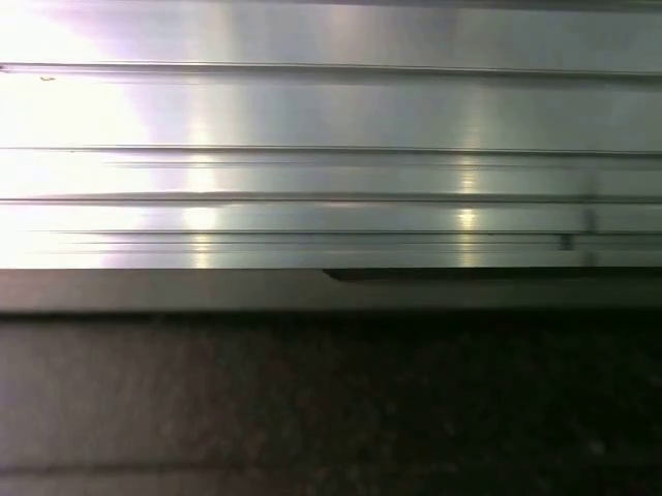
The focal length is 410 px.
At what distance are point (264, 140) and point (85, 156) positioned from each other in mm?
85

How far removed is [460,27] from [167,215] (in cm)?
16.7

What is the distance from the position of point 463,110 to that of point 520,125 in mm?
29

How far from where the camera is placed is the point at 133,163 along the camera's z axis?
19.2 cm

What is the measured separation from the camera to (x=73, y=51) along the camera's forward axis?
0.613ft

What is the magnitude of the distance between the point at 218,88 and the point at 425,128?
99 mm

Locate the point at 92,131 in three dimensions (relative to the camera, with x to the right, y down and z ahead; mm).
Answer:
(-111, -57, 189)

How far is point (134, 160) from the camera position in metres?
0.192

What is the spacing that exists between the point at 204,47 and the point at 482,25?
132 mm

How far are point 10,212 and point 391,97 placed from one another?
190 mm

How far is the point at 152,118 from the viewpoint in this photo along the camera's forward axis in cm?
18.9

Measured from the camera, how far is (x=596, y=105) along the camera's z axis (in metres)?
0.196

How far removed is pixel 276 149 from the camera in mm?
192

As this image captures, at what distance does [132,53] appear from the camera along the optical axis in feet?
0.616

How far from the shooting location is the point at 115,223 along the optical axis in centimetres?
19.6

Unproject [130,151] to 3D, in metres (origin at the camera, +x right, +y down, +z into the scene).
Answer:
(-0.094, -0.048, 0.191)

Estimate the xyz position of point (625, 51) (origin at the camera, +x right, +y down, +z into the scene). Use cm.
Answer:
(14.2, -9.8, 19.5)

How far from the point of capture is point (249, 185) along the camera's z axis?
195mm
